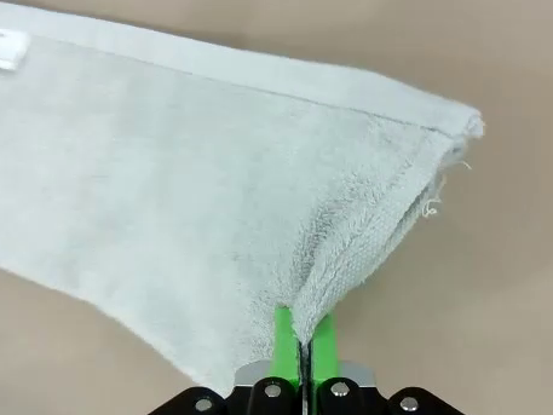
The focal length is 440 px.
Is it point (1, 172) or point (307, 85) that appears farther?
point (1, 172)

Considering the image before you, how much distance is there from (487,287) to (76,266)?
0.897ft

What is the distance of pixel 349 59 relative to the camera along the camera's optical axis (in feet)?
0.789

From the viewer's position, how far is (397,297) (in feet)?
0.907

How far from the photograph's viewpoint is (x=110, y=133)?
0.769ft

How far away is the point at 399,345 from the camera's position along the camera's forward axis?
0.286 m

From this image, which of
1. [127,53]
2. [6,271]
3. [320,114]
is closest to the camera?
[320,114]

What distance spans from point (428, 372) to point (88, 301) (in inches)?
9.58

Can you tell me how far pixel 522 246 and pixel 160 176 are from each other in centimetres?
24.0

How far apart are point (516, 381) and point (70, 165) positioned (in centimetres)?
36.2

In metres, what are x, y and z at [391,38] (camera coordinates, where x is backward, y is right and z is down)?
(-0.238, 0.066, -0.100)

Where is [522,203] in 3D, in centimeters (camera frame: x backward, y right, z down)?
(-26.2, 16.5, -0.2)

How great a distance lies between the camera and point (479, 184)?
259 mm

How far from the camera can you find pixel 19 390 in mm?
295

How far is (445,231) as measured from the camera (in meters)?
0.266

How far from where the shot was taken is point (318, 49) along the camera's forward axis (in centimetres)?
23.9

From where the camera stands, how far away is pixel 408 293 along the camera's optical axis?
0.905 feet

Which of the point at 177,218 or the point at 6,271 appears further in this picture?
the point at 6,271

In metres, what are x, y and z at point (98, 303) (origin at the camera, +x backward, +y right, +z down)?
(-0.263, -0.115, 0.061)

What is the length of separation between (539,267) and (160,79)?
11.07 inches

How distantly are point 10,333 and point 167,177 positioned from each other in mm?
191

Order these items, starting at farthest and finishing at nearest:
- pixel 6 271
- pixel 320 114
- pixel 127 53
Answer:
pixel 6 271
pixel 127 53
pixel 320 114
